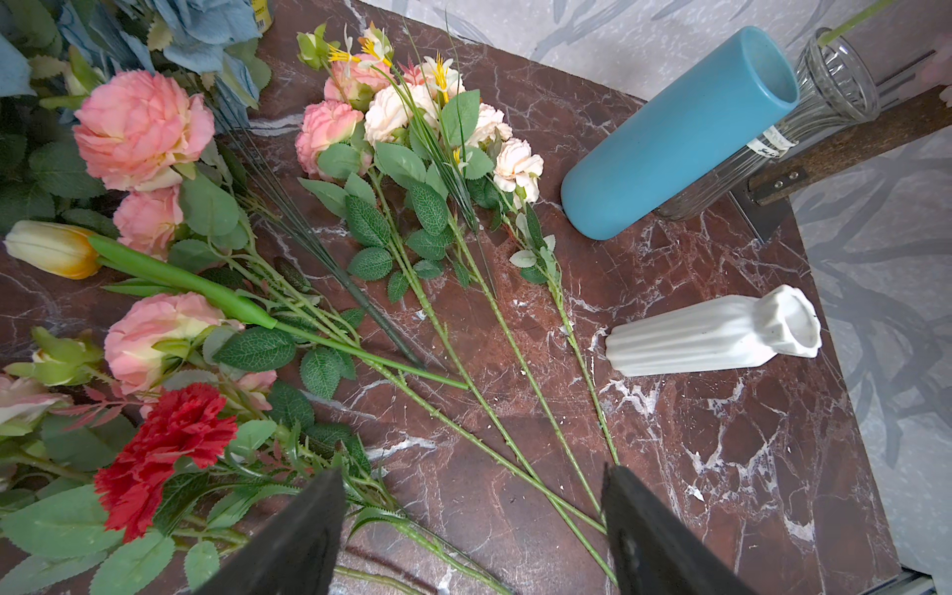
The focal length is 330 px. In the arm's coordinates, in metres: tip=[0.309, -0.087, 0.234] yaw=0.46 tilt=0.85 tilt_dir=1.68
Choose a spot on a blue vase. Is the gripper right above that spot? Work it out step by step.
Blue vase: pixel (739, 91)
Where the gripper would land: (381, 436)
Error right in the image ≈ 0.221 m
Error up in the image ≈ 0.236 m
Image right, in the arm's axes = (cos(yaw), sin(yaw)) = (cos(0.46), sin(0.46)) = (0.896, 0.444)
Image up, in the arm's axes = (-sin(yaw), cos(yaw)) = (-0.444, 0.896)
Move = error right × image right + error up × image up = 0.221 × (0.896, 0.444) + 0.236 × (-0.444, 0.896) = (0.093, 0.310) m
Goal = tip + move = (0.309, -0.087) + (0.093, 0.310) = (0.402, 0.223) m
Length of the move = √(0.093² + 0.310²) = 0.324 m
Lined up (within 0.02 m)? 0.324 ≥ 0.02, so no
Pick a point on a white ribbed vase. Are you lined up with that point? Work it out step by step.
White ribbed vase: pixel (732, 331)
Where the gripper would land: (381, 436)
Error right in the image ≈ 0.257 m
Error up in the image ≈ 0.078 m
Image right, in the arm's axes = (cos(yaw), sin(yaw)) = (cos(0.46), sin(0.46)) = (0.896, 0.444)
Image up, in the arm's axes = (-sin(yaw), cos(yaw)) = (-0.444, 0.896)
Move = error right × image right + error up × image up = 0.257 × (0.896, 0.444) + 0.078 × (-0.444, 0.896) = (0.196, 0.184) m
Goal = tip + move = (0.309, -0.087) + (0.196, 0.184) = (0.505, 0.097) m
Length of the move = √(0.196² + 0.184²) = 0.269 m
Lined up (within 0.02 m)? 0.269 ≥ 0.02, so no
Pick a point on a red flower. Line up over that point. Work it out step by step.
Red flower: pixel (183, 428)
Where the gripper would land: (381, 436)
Error right in the image ≈ -0.114 m
Error up in the image ≈ 0.011 m
Image right, in the arm's axes = (cos(yaw), sin(yaw)) = (cos(0.46), sin(0.46)) = (0.896, 0.444)
Image up, in the arm's axes = (-sin(yaw), cos(yaw)) = (-0.444, 0.896)
Move = error right × image right + error up × image up = -0.114 × (0.896, 0.444) + 0.011 × (-0.444, 0.896) = (-0.107, -0.041) m
Goal = tip + move = (0.309, -0.087) + (-0.107, -0.041) = (0.202, -0.128) m
Length of the move = √((-0.107)² + (-0.041)²) = 0.115 m
Lined up to begin with (within 0.02 m)? 0.115 ≥ 0.02, so no
